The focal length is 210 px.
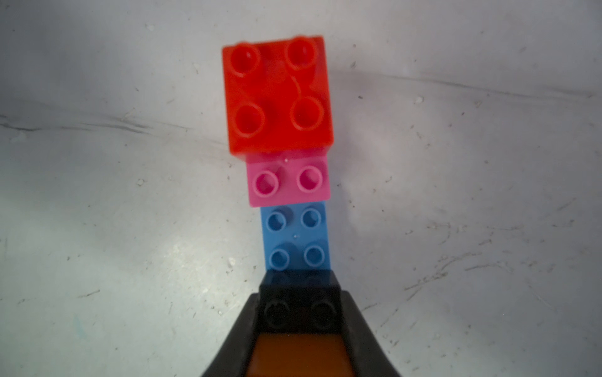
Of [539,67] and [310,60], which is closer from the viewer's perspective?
[310,60]

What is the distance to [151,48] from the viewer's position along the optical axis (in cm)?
12.3

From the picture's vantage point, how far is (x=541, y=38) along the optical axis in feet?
0.401

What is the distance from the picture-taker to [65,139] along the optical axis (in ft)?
0.404

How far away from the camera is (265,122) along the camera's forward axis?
0.073m

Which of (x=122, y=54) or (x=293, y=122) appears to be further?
(x=122, y=54)

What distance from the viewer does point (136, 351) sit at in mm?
123

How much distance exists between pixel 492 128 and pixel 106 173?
0.739 feet

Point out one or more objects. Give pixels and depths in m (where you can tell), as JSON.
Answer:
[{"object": "black brick", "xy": [299, 287]}, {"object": "pink brick", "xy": [287, 181], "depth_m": 0.091}, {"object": "blue brick", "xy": [294, 238], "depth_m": 0.100}, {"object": "orange brick", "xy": [298, 356]}, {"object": "red brick", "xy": [279, 94], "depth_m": 0.076}]

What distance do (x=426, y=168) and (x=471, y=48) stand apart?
0.069 m

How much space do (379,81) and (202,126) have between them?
105 millimetres

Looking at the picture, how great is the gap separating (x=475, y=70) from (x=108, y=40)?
0.214 metres

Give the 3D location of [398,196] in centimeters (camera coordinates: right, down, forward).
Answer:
(5.9, 0.6, 12.3)

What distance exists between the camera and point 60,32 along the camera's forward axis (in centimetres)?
12.4

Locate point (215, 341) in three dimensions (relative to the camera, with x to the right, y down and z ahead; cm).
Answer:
(-4.8, 8.5, 12.3)

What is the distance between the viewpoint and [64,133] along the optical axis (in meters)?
0.123

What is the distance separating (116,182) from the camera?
0.123 m
